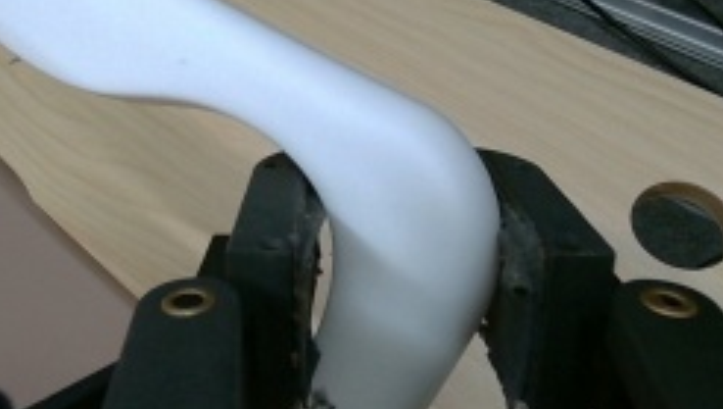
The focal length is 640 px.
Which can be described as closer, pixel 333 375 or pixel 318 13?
pixel 333 375

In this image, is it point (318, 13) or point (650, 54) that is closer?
point (318, 13)

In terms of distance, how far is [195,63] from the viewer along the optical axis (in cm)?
8.8

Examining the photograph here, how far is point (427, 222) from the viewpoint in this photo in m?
0.08

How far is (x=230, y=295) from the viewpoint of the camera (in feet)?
0.23

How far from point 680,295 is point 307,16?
40.1 centimetres

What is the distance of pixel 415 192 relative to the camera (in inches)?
3.19

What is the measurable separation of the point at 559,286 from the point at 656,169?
310 mm

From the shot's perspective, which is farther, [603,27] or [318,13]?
[603,27]

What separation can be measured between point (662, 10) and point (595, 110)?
962 mm

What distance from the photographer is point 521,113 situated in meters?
0.38

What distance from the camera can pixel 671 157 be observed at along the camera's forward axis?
0.35 meters

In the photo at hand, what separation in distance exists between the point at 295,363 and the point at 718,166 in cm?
33.5

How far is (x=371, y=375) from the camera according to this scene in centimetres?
8.9

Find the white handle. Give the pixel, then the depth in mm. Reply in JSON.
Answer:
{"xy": [157, 60], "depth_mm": 90}

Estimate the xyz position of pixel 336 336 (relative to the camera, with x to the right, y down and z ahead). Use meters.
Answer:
(-0.004, 0.018, 0.090)

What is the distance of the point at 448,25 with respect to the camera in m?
0.42

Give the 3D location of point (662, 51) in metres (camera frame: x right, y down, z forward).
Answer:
(0.537, -0.274, 1.143)
